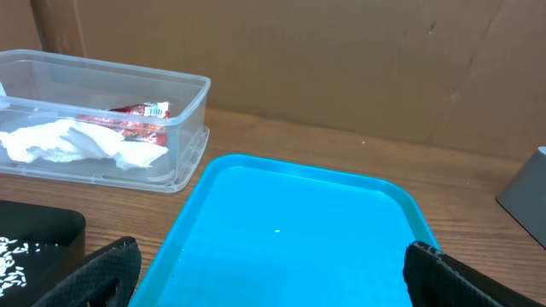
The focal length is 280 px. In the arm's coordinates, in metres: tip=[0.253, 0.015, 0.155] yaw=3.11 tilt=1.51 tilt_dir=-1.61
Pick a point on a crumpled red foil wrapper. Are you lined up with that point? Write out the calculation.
Crumpled red foil wrapper: at (135, 121)
Spot straight below the gripper: below the picture
Offset right in the picture ≈ -0.145 m
Offset up in the picture ≈ 0.218 m
Picture right, in the arm's axes = (cos(yaw), sin(yaw)) = (cos(3.11), sin(3.11)) = (-1.000, 0.032)
Picture up, in the arm's axes = (-sin(yaw), cos(yaw)) = (-0.032, -1.000)
Move = offset right * picture right + offset up * picture up = -0.145 * (-1.000, 0.032) + 0.218 * (-0.032, -1.000) = (0.138, -0.223) m
Target = tip + move = (0.253, 0.015) + (0.138, -0.223) = (0.391, -0.208) m
Length of the move = sqrt(0.138^2 + (-0.223)^2) = 0.262 m
Lined up (within 0.02 m)? 0.262 >= 0.02, so no
